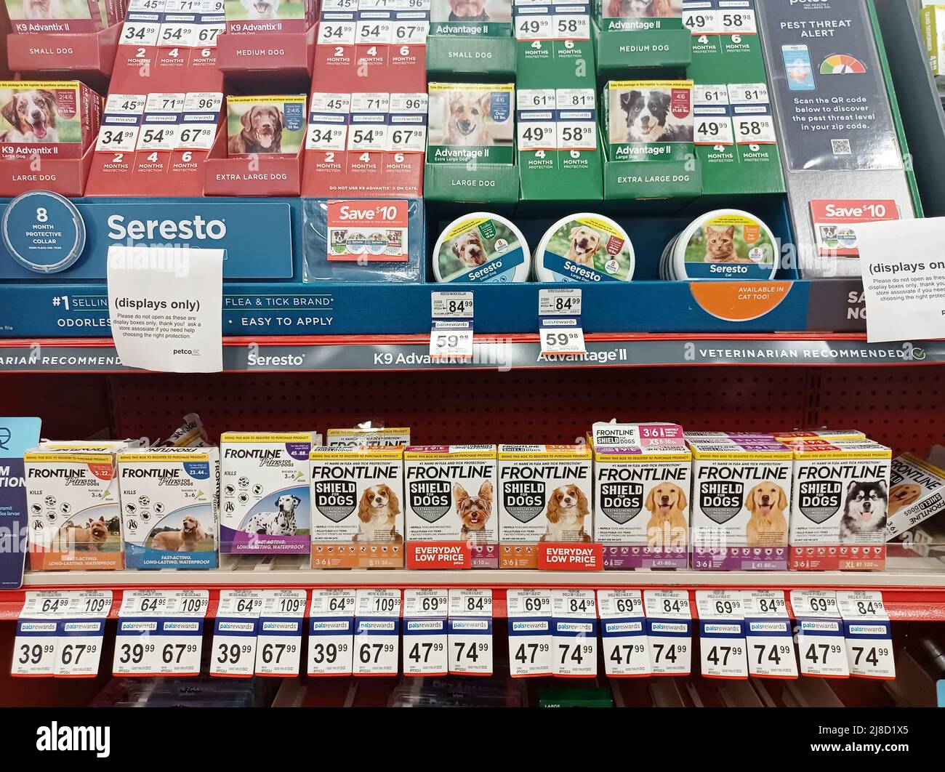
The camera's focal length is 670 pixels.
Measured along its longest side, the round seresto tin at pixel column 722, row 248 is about 12cm.
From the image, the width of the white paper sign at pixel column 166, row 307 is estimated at 12cm.
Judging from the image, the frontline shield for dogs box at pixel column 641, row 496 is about 15cm long.
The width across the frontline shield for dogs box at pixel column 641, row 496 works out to 10cm.
